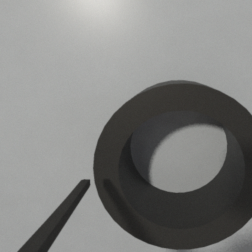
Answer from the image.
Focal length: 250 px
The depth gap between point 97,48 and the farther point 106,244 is 3.6 cm.
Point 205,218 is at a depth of 15.6 cm.
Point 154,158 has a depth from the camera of 19.7 cm.
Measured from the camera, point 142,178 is 20.0 cm away.
